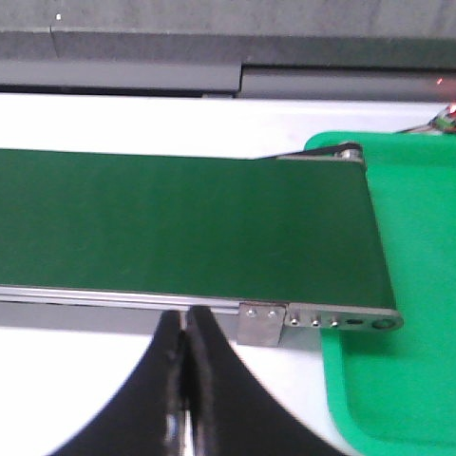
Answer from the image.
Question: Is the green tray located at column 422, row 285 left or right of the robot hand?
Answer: Right.

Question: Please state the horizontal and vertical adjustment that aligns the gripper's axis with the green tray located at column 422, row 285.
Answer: Right 8.1 inches / down 5.2 inches.

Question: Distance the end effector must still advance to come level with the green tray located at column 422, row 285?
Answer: Approx. 10.7 inches.

